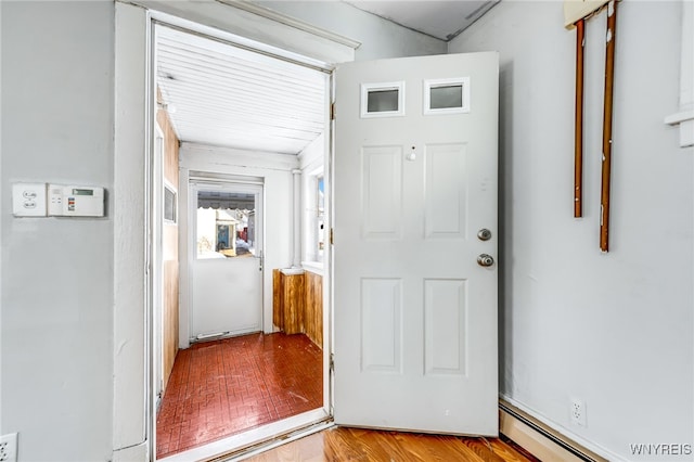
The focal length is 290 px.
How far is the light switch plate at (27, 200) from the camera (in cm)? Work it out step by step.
Edges: (12, 200), (47, 200)
Real size: about 12.5 cm
Apparent size = 47 - 12 = 35 px
Distance = focal length * real size / apparent size = 290 * 12.5 / 35 = 103.6 cm
